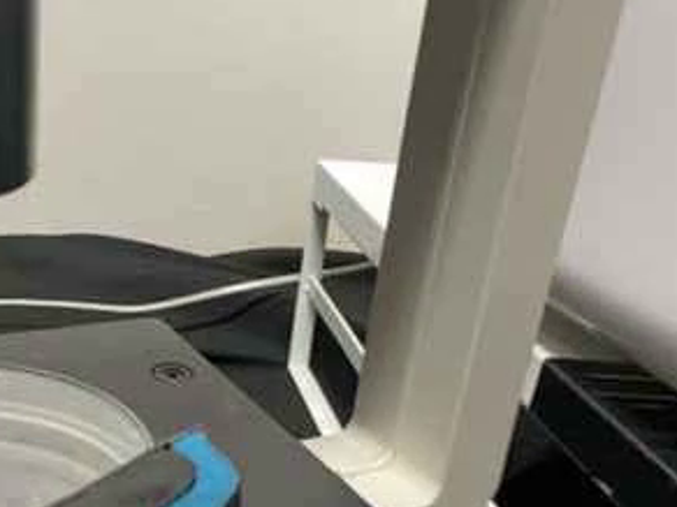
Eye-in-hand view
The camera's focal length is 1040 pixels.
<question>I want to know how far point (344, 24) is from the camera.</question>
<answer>I'd estimate 965 mm.</answer>
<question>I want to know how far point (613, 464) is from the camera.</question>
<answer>I'd estimate 366 mm.</answer>
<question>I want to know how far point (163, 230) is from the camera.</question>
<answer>I'd estimate 987 mm.</answer>
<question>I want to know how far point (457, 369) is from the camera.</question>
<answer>I'd estimate 255 mm.</answer>
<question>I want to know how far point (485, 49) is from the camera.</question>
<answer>I'd estimate 233 mm.</answer>
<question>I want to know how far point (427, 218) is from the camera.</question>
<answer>I'd estimate 256 mm.</answer>
